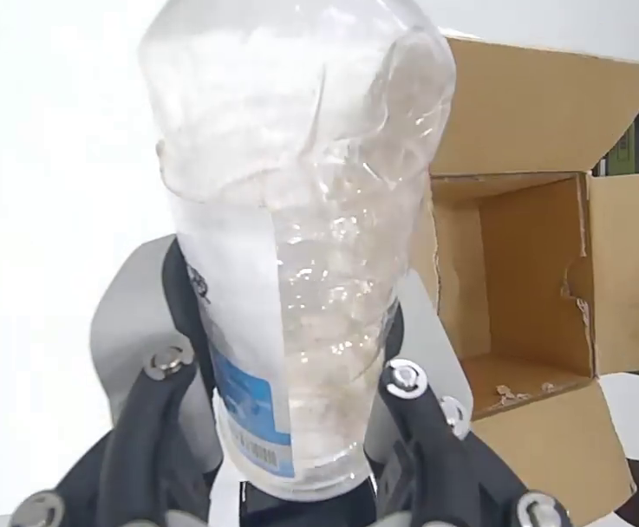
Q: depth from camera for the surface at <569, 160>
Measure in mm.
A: 409
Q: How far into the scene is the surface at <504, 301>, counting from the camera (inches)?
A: 21.1
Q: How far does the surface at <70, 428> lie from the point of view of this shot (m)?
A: 0.405
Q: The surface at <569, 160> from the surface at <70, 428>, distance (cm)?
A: 56.9
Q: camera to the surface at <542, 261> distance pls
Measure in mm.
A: 486
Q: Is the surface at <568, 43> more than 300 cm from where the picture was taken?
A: nope
